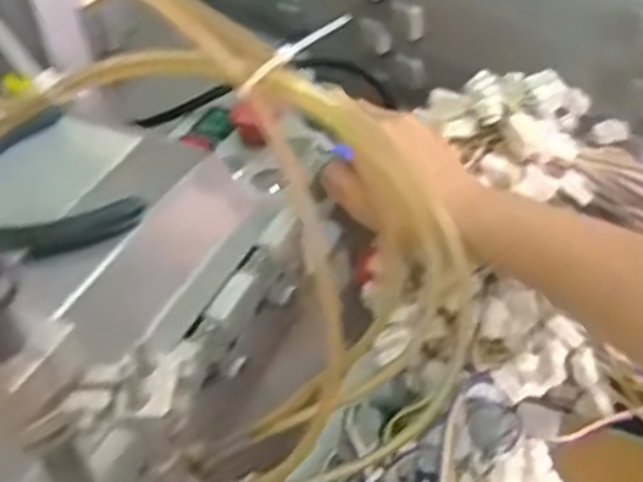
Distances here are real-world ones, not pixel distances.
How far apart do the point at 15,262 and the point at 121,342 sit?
6.3cm

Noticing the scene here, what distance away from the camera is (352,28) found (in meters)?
0.723

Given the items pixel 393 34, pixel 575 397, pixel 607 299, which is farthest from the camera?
pixel 393 34

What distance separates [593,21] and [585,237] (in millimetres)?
232

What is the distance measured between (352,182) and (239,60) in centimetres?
26.5

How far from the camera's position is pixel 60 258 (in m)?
0.422

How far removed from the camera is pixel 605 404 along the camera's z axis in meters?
0.562

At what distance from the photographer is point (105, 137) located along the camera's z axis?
0.465 meters

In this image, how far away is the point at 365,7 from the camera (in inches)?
27.39

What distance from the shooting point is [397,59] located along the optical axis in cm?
71.2

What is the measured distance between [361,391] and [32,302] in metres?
0.194

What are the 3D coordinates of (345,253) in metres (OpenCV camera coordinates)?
(0.017, 0.007, 0.552)

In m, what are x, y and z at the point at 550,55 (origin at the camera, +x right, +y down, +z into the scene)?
(0.166, -0.134, 0.624)

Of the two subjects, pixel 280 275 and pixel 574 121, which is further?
pixel 574 121

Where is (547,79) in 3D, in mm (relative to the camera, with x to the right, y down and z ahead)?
(154, -109, 588)

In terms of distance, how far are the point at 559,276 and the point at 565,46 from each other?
24.4cm

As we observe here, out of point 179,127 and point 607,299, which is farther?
point 179,127

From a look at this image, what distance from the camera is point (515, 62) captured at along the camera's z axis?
0.649 meters

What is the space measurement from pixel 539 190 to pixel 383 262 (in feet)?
0.351

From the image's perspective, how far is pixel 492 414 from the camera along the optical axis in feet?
1.725

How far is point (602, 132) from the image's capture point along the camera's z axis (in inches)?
24.20

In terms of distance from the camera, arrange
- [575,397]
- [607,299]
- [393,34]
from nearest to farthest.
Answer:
1. [607,299]
2. [575,397]
3. [393,34]
